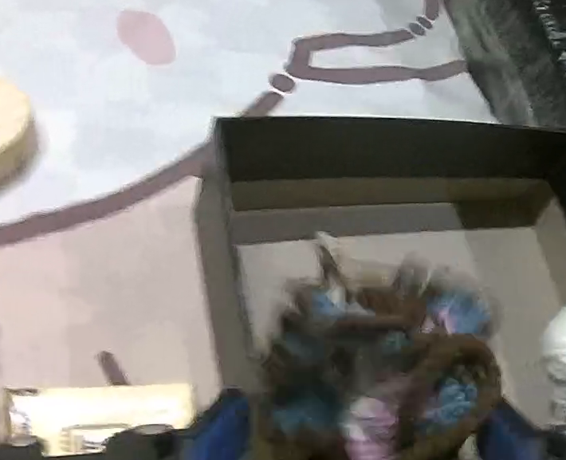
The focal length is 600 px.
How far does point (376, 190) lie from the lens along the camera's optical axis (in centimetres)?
29.4

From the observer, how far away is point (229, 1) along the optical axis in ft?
1.145

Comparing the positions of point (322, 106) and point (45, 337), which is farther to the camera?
point (322, 106)

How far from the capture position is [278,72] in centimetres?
33.1

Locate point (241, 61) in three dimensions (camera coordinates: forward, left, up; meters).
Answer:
(0.329, 0.025, 0.094)

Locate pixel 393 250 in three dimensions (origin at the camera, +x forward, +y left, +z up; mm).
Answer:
(296, -55, -10)

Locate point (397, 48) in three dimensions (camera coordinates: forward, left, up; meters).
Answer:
(0.364, -0.071, 0.116)

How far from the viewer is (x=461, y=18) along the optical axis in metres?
0.380

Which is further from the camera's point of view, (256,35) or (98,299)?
(256,35)

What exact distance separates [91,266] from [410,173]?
0.156 meters

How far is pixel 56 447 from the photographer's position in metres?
0.198

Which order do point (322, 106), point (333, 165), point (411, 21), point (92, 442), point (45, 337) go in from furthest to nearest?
1. point (411, 21)
2. point (322, 106)
3. point (333, 165)
4. point (45, 337)
5. point (92, 442)

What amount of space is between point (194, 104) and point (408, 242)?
5.22 inches

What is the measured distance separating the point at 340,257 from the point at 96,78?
160 mm

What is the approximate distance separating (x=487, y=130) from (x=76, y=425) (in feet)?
0.723

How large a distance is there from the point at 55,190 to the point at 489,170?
0.216 metres

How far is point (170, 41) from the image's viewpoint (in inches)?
12.82

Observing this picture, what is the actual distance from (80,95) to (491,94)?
244 mm

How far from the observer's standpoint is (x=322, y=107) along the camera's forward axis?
326mm

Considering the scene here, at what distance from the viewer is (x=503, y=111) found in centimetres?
34.4

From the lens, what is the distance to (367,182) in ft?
0.936

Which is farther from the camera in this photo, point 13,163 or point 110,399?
point 13,163

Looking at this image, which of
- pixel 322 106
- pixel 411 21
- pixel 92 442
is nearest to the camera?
pixel 92 442
